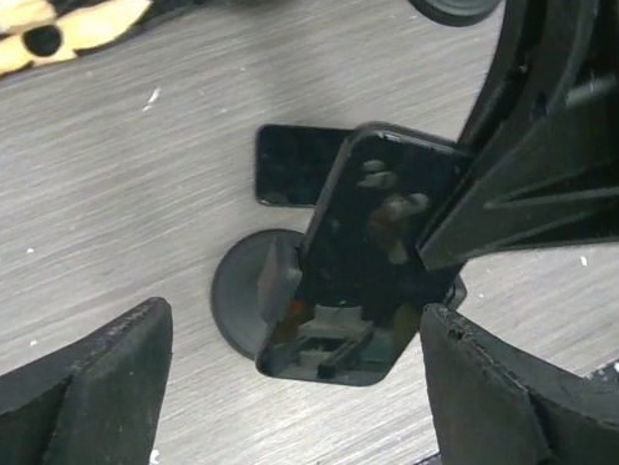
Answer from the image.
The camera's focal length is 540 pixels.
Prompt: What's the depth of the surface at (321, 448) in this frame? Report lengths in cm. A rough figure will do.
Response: Roughly 44cm.

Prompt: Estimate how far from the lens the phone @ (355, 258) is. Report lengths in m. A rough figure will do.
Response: Roughly 0.22m.

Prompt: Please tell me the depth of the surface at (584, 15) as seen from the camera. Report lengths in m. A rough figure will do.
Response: Roughly 0.14m.

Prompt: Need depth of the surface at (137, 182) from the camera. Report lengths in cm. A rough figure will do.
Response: Roughly 45cm.

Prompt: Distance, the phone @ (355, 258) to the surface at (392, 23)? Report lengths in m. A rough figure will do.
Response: Roughly 0.37m.

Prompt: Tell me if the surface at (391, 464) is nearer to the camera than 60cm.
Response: Yes.

